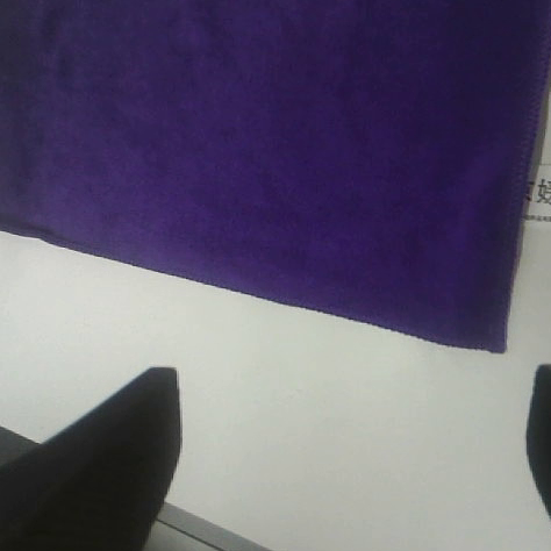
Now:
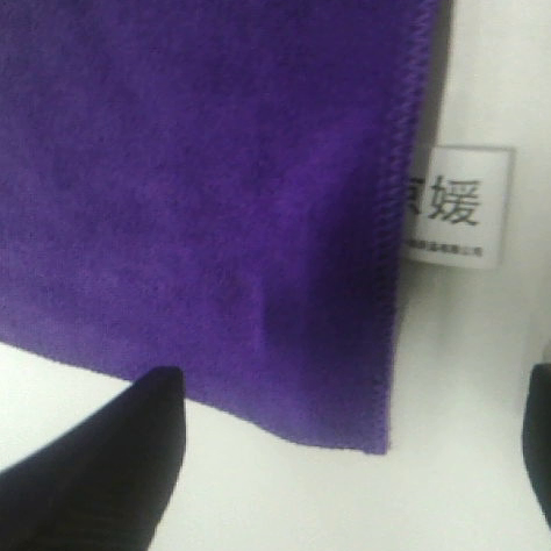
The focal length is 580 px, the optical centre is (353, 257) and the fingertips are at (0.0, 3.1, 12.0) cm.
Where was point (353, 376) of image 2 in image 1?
[488, 299]
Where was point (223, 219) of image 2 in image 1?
[413, 206]
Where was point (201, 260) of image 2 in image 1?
[396, 231]
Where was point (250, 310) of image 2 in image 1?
[424, 262]
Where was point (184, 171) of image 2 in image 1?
[393, 180]
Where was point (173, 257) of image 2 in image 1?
[378, 229]
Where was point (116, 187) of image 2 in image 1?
[352, 192]
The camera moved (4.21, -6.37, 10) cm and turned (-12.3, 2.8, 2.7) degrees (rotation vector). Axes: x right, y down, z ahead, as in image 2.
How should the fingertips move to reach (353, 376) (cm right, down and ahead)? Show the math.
In image 1: (488, 299)
Lens distortion: small
With the camera's turn undone = (488, 299) rotated by (12.3, -2.8, -2.7) degrees = (458, 168)
Parallax in y = 168 − 376 = -208 px
Pixels from centre = 168 − 257 = -89 px
Depth = (focal length × move down − pixels from centre × move ahead) ÷ parallax = (580 × (-6.37) − (-89) × 10) ÷ (-208) = (-3694.6 − (-890)) ÷ (-208) = -2804.6 ÷ (-208) = 13.5 cm
Right of the camera = (x − centre x) × depth ÷ focal length = (353 − 353) × 13.5 ÷ 580 = 0.0 cm
Down from the camera = (y − centre y) × depth ÷ focal length = (376 − 257) × 13.5 ÷ 580 = 2.8 cm
Offset = (right, down, depth) − fingertips = (0.0, 2.8, 13.5) − (0.0, 3.1, 12.0) = (0.0, -0.3, 1.5) cm
Between the fingers? no
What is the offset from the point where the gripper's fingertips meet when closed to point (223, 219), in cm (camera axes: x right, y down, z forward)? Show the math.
In image 1: (413, 206)
Lens distortion: small
With the camera's turn undone = (413, 206) rotated by (12.3, -2.8, -2.7) degrees = (381, 74)
Parallax in x = 381 − 223 = 158 px
Pixels from centre = 381 − 353 = 28 px
Depth = (focal length × move right − pixels from centre × move ahead) ÷ parallax = (580 × 4.21 − 28 × 10) ÷ 158 = (2441.8 − 280) ÷ 158 = 2161.8 ÷ 158 = 13.7 cm
Right of the camera = (x − centre x) × depth ÷ focal length = (223 − 353) × 13.7 ÷ 580 = -3.1 cm
Down from the camera = (y − centre y) × depth ÷ focal length = (219 − 257) × 13.7 ÷ 580 = -0.9 cm
Offset = (right, down, depth) − fingertips = (-3.1, -0.9, 13.7) − (0.0, 3.1, 12.0) = (-3.1, -4.0, 1.7) cm
Between the fingers? no
